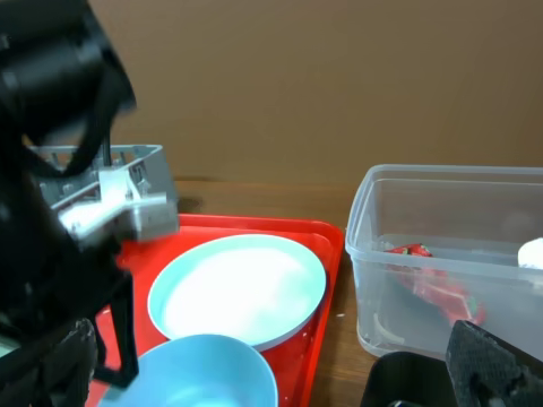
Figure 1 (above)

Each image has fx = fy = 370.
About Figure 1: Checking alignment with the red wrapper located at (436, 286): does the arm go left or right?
right
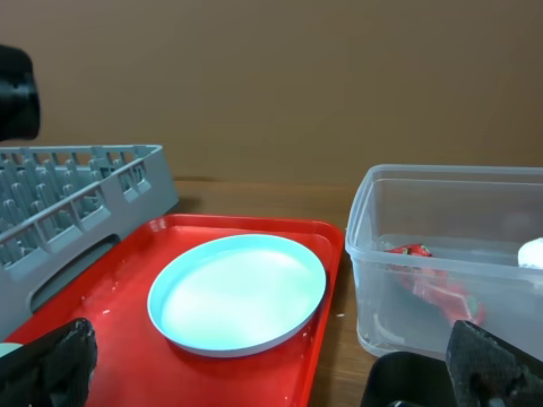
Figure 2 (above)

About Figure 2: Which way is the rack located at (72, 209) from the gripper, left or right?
left
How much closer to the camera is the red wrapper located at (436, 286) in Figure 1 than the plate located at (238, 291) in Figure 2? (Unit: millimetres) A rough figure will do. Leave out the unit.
142
